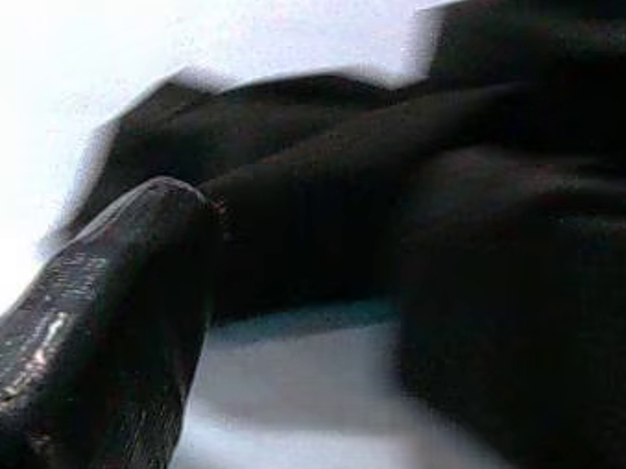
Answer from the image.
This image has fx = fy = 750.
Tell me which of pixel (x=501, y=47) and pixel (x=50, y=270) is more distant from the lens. pixel (x=501, y=47)
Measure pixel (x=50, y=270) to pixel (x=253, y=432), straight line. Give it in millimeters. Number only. 115
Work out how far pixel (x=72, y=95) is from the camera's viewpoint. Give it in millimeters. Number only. 322
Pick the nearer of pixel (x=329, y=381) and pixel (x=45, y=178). pixel (x=329, y=381)
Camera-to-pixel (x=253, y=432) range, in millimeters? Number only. 181
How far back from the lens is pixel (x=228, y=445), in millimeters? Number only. 178
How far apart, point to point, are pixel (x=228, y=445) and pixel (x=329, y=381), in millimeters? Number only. 31
